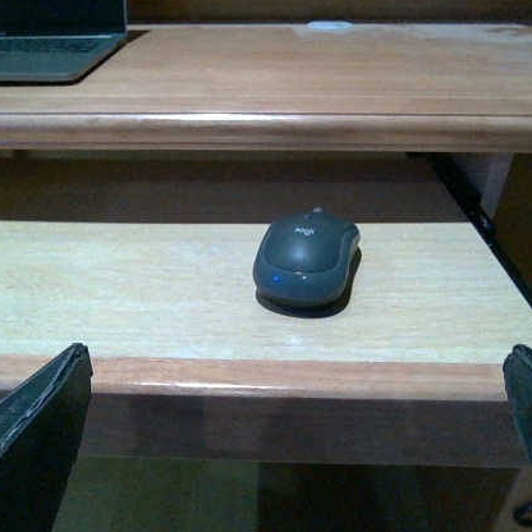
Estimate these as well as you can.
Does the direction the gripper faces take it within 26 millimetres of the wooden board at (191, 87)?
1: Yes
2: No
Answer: 2
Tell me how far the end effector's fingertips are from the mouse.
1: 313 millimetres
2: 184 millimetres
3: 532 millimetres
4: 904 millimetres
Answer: 2
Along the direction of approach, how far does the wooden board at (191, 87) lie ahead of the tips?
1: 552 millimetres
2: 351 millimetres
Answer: 2
